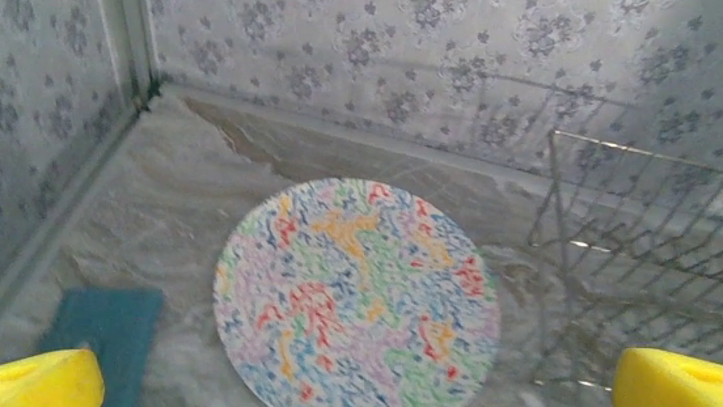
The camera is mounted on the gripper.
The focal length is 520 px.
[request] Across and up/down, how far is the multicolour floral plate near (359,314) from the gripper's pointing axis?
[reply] right: 0.4 cm, down: 22.7 cm
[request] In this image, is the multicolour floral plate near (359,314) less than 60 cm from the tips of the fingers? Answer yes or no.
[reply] yes
